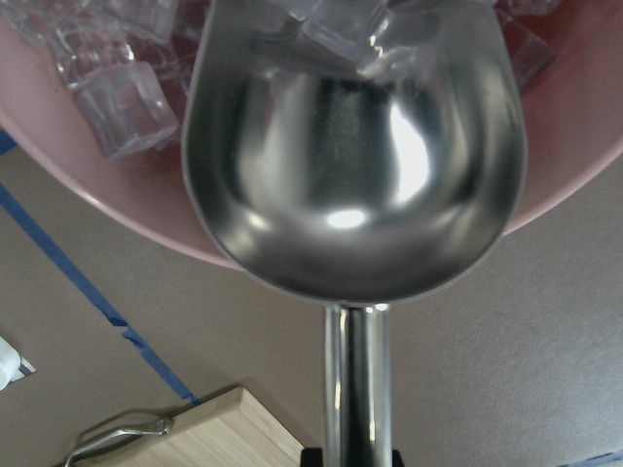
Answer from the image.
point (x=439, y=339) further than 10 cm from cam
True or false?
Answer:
true
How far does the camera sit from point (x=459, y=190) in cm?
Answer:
~13.2 cm
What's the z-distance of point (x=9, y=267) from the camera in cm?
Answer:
~27.1 cm
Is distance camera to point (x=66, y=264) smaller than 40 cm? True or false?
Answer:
true
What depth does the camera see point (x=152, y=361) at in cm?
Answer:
~30.5 cm
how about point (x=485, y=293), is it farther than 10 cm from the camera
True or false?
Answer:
true
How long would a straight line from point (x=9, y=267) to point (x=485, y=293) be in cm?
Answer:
~28.7 cm
